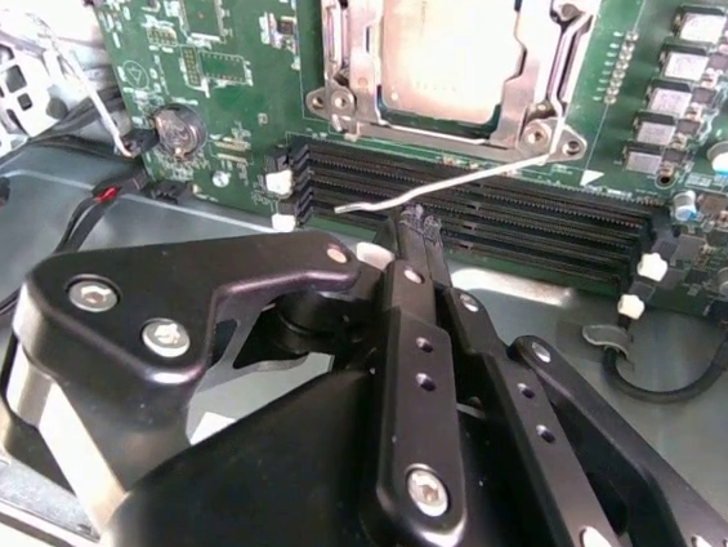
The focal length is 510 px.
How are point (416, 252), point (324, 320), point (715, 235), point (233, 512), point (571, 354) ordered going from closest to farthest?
point (233, 512) < point (324, 320) < point (416, 252) < point (715, 235) < point (571, 354)

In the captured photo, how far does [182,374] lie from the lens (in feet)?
0.229

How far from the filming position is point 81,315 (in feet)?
0.230

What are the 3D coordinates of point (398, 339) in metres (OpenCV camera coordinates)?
(0.006, 0.012, 0.090)

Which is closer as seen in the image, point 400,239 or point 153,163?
point 400,239

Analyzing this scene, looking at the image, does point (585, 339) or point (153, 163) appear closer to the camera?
point (585, 339)

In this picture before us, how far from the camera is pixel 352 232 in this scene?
232 millimetres

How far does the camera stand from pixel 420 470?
0.215ft

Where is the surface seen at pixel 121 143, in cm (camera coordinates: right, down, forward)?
(-10.5, -5.6, 22.0)

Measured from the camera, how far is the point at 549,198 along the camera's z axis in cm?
18.7

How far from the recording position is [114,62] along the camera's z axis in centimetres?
21.6

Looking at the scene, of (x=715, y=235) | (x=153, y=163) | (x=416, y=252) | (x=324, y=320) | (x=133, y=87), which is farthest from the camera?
(x=153, y=163)

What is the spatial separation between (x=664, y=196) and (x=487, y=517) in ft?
0.481

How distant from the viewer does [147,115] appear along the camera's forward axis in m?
0.230

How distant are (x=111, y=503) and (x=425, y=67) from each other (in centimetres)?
14.8

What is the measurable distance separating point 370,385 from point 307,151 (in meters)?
0.140

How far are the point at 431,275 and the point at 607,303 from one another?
115mm

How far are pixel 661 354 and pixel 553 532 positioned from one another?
0.155 m

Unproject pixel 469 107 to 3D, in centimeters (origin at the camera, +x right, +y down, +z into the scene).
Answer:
(3.5, -5.5, 16.8)

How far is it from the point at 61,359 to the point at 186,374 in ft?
0.056

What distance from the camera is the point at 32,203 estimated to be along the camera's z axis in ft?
0.847

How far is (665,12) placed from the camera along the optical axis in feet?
0.452

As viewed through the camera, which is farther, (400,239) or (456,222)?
(456,222)
